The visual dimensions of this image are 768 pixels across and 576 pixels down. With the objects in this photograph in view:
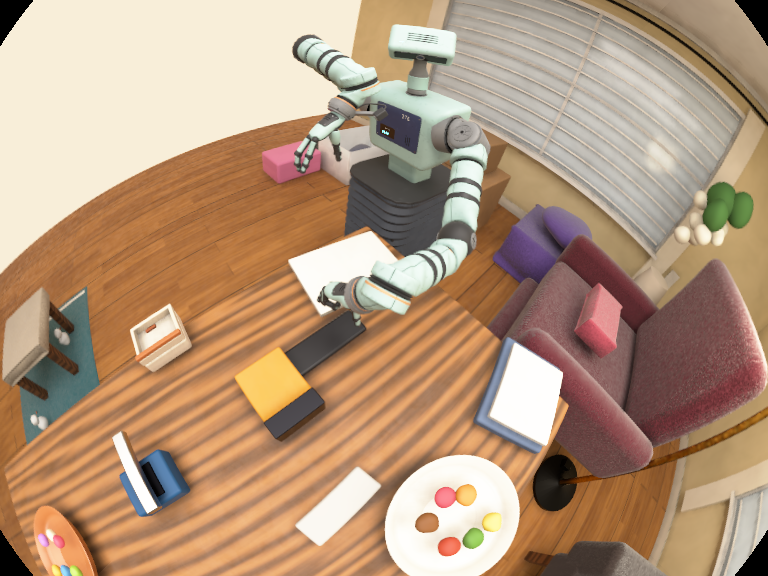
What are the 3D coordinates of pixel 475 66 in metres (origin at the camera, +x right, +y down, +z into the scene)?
(0.929, -2.248, 2.026)

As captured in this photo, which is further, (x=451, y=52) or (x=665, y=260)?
(x=665, y=260)

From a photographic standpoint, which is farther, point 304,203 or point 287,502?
point 304,203

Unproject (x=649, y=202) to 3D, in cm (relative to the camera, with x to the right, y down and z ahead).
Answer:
(233.8, -75.3, 150.8)

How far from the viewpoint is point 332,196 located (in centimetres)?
225.4

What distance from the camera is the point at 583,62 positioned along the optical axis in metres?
1.297

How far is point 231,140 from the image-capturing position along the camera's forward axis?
9.034 feet

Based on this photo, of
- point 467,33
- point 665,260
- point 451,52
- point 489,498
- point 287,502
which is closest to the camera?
point 287,502

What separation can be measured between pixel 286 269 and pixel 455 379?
52.4 cm

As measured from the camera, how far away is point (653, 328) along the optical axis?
3.419 ft

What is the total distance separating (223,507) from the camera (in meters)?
0.340

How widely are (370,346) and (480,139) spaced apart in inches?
23.33

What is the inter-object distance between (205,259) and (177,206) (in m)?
0.854

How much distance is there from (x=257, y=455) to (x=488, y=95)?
10.256 ft

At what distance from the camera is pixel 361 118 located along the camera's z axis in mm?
3482

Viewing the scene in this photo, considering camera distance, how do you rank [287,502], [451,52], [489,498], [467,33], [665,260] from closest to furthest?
[287,502] < [489,498] < [451,52] < [665,260] < [467,33]

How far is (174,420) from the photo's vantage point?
1.364 feet

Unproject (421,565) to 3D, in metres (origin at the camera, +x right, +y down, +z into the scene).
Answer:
(0.071, 0.522, 0.321)

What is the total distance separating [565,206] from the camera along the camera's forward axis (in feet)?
7.297

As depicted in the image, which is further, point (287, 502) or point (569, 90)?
point (569, 90)

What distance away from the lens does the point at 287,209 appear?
2055 mm

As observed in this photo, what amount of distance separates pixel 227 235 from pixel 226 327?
151.3cm

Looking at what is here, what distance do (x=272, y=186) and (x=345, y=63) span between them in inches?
80.95
